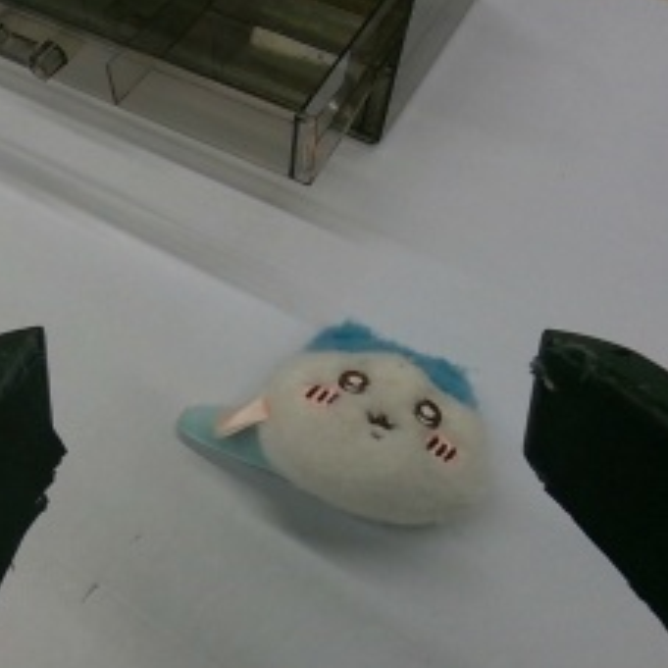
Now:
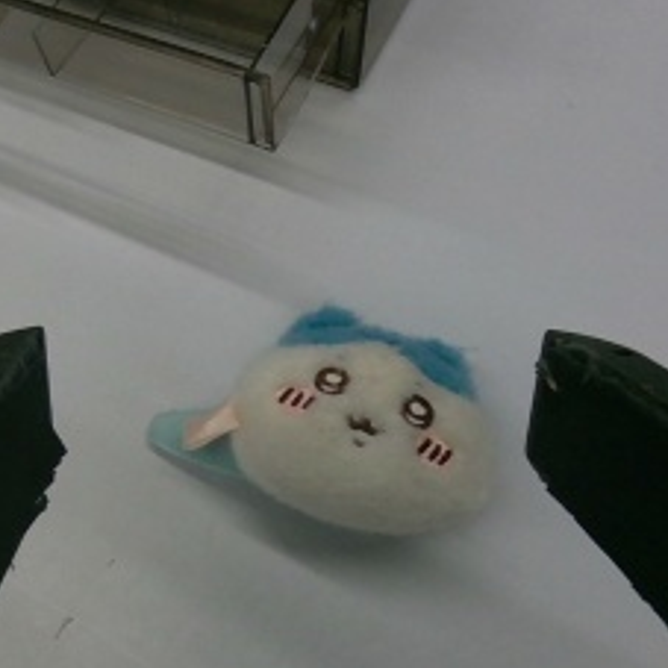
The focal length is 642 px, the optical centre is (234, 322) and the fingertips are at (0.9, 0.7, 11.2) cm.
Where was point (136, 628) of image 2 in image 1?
[157, 597]
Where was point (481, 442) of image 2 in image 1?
[481, 445]
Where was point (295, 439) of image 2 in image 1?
[320, 429]
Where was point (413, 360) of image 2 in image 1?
[424, 370]
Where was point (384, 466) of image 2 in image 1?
[397, 457]
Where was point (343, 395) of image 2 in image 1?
[363, 394]
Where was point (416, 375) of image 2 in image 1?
[426, 382]
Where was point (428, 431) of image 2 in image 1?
[436, 430]
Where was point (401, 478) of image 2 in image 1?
[412, 468]
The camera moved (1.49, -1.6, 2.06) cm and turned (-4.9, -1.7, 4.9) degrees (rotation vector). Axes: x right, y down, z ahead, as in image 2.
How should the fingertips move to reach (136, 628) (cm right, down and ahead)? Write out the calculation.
Same point in image 1: (157, 597)
Lens distortion: small
With the camera's turn undone = (157, 597) rotated by (4.9, 1.7, -4.9) degrees = (199, 538)
Shift in y = 538 − 628 = -90 px
Pixels from centre = 538 − 322 = 216 px
Depth = (focal length × move down − pixels from centre × move ahead) ÷ shift = (642 × (-1.6) − 216 × 2.06) ÷ (-90) = (-1027.2 − 444.96) ÷ (-90) = -1472.16 ÷ (-90) = 16.4 cm
Right of the camera = (x − centre x) × depth ÷ focal length = (136 − 234) × 16.4 ÷ 642 = -2.5 cm
Down from the camera = (y − centre y) × depth ÷ focal length = (628 − 322) × 16.4 ÷ 642 = 7.8 cm
From the fingertips = (right, down, depth) − fingertips = (-2.5, 7.8, 16.4) − (0.9, 0.7, 11.2) = (-3.4, 7.1, 5.2) cm
Between the fingers? no
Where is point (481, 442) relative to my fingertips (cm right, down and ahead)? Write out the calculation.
Same point in image 1: (481, 445)
Lens distortion: small
With the camera's turn undone = (481, 445) rotated by (4.9, 1.7, -4.9) degrees = (508, 368)
Shift in y = 368 − 442 = -74 px
Pixels from centre = 368 − 322 = 46 px
Depth = (focal length × move down − pixels from centre × move ahead) ÷ shift = (642 × (-1.6) − 46 × 2.06) ÷ (-74) = (-1027.2 − 94.76) ÷ (-74) = -1121.96 ÷ (-74) = 15.2 cm
Right of the camera = (x − centre x) × depth ÷ focal length = (481 − 234) × 15.2 ÷ 642 = 5.8 cm
Down from the camera = (y − centre y) × depth ÷ focal length = (442 − 322) × 15.2 ÷ 642 = 2.8 cm
From the fingertips = (right, down, depth) − fingertips = (5.8, 2.8, 15.2) − (0.9, 0.7, 11.2) = (4.9, 2.1, 4.0) cm
Between the fingers? no
